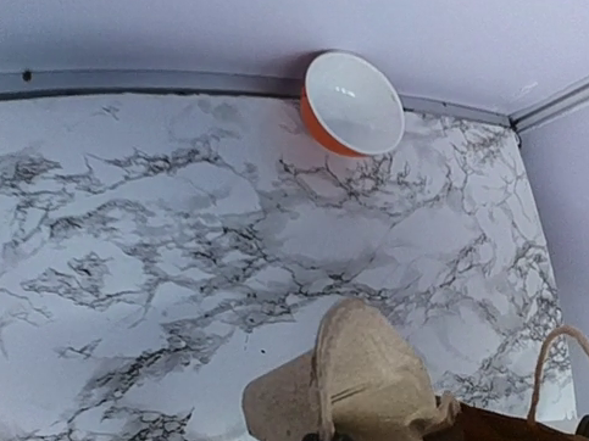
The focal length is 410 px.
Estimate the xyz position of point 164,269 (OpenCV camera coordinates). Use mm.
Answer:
(-105, 39, 319)

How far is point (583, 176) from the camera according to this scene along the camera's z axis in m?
0.585

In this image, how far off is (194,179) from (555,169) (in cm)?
62.1

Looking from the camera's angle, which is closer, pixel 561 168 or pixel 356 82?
pixel 356 82

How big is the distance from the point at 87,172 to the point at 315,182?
0.216 meters

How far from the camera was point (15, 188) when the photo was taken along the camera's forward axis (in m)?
0.278

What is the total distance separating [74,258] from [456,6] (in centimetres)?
41.8

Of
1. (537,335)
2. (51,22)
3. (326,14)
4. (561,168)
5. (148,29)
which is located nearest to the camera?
(51,22)

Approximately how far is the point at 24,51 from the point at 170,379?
0.304 metres

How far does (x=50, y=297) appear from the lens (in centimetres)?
27.2

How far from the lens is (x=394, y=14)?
0.361 metres

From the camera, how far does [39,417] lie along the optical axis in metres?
0.241

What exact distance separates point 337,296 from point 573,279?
1.658ft

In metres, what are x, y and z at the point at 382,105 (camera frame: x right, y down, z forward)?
(0.093, -0.124, 0.425)

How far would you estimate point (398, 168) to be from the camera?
1.541 feet

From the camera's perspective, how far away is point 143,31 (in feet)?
1.041

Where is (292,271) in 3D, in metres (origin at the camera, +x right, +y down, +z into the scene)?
(-0.002, 0.046, 0.371)

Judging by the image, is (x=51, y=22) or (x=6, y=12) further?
(x=51, y=22)

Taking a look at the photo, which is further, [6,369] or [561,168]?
[561,168]

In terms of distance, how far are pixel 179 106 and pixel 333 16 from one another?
6.51 inches

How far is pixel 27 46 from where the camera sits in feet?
0.933

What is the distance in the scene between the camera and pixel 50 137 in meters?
0.301

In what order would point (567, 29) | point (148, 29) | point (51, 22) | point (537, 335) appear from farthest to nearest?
point (537, 335)
point (567, 29)
point (148, 29)
point (51, 22)
